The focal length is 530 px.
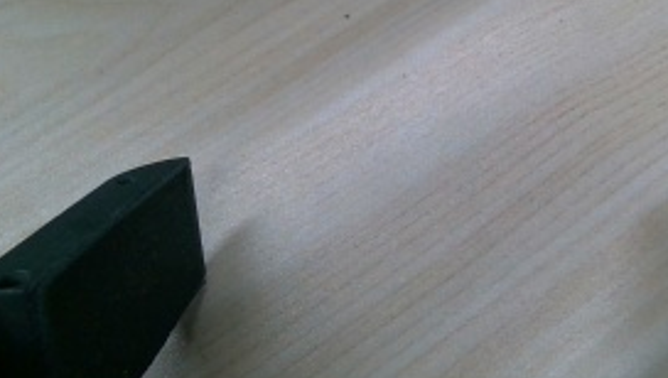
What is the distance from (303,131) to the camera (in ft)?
0.425

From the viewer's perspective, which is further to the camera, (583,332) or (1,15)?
(1,15)

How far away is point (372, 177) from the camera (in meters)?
0.121

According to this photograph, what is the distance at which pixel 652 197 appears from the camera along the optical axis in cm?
10.8

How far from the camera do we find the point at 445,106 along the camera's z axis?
0.413 ft

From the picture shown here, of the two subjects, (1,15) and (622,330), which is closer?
(622,330)

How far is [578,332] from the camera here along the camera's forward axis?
0.329 feet

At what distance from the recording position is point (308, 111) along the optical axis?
0.432ft

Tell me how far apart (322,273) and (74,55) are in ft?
0.307

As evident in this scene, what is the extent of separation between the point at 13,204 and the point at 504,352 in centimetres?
10.4

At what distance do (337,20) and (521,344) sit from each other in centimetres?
9.3

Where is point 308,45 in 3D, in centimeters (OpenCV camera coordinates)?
(-0.6, -3.8, 14.0)

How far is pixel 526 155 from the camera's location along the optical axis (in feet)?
0.386

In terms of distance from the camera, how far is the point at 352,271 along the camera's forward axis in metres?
0.113

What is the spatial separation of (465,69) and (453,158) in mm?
25

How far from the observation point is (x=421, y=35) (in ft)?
0.445

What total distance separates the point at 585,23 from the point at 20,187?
142mm

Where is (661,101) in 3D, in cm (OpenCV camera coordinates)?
(7.8, -2.1, 11.7)

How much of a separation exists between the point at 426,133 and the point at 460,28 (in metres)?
0.033

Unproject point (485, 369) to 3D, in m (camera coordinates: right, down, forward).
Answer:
(0.029, 0.034, 0.101)
